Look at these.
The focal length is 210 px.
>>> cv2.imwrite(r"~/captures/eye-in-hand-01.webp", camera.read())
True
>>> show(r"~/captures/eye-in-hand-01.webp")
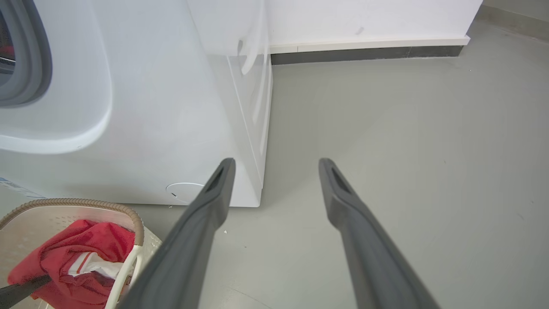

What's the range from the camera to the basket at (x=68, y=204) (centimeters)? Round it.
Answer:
It's roughly 36 centimetres from the lens.
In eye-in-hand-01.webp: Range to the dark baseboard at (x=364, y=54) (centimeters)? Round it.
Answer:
Its depth is about 76 centimetres.
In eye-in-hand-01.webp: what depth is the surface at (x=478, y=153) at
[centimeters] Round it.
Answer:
Its depth is about 50 centimetres.
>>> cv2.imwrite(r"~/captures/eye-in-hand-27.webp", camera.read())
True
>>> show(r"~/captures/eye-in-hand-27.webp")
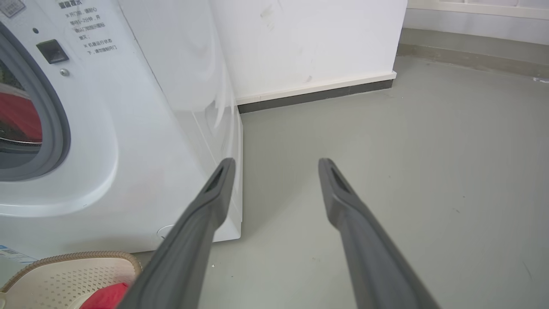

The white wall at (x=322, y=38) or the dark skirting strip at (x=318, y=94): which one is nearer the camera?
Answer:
The white wall.
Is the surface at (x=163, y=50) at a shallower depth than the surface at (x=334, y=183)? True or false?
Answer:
False.
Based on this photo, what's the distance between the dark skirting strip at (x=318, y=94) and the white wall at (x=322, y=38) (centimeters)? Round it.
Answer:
23 centimetres
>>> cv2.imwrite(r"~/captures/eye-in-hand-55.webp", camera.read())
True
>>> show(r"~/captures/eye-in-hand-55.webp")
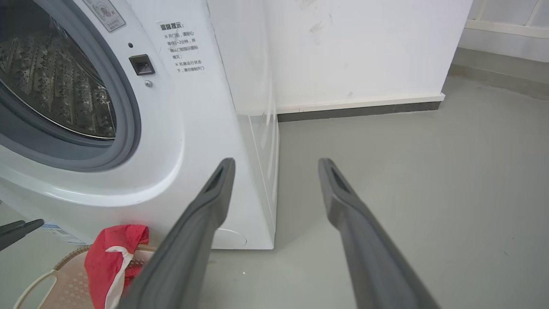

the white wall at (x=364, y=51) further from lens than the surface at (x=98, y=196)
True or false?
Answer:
True.
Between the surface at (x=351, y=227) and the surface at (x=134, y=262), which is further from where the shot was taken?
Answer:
The surface at (x=134, y=262) is further.
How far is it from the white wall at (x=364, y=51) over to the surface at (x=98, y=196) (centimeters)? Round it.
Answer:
It's about 89 centimetres.
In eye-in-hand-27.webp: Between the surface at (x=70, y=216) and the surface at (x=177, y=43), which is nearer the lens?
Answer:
The surface at (x=177, y=43) sits closer.
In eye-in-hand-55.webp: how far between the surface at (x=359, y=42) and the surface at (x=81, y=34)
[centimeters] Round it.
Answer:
It comes to 77 centimetres.
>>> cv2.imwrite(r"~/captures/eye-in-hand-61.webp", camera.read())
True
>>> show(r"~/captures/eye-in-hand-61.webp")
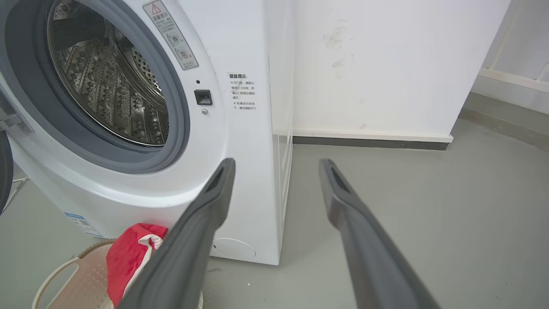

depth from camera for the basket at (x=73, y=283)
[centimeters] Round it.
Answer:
44 centimetres.
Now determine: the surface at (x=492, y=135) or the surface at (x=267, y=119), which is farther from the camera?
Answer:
That's the surface at (x=492, y=135).
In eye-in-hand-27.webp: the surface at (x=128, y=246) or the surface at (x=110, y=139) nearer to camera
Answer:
The surface at (x=110, y=139) sits closer.
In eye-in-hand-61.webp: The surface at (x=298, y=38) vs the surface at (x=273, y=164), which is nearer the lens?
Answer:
The surface at (x=273, y=164) sits closer.
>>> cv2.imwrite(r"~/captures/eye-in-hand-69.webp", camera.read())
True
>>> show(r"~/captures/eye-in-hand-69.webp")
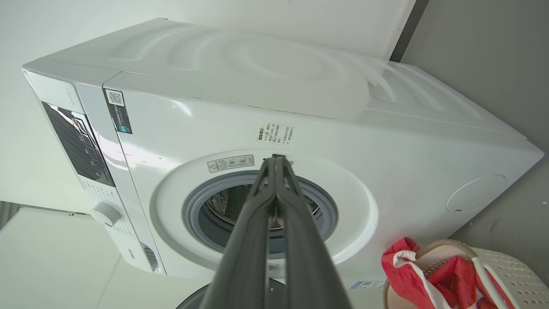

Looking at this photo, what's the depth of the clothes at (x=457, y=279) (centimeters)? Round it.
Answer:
I'd say 41 centimetres.
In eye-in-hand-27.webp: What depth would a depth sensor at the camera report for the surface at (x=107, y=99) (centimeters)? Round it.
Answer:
Roughly 24 centimetres from the viewpoint.
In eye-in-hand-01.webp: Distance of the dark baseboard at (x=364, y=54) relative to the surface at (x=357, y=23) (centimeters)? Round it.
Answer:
It's about 12 centimetres.
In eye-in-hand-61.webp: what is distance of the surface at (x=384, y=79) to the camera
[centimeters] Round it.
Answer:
That's 79 centimetres.
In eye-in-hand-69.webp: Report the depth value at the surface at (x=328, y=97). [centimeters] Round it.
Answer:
It's roughly 35 centimetres from the lens.
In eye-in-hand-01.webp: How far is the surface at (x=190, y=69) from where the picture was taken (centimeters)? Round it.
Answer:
It's about 19 centimetres away.
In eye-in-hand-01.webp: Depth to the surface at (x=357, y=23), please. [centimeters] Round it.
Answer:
69 centimetres, roughly.
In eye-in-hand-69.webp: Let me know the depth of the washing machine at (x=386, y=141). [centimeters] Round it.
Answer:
It's roughly 31 centimetres from the lens.
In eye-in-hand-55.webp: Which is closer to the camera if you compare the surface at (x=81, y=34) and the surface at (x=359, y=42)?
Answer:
Looks like the surface at (x=81, y=34).
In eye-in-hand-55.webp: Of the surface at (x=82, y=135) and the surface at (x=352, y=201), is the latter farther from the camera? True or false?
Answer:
False.
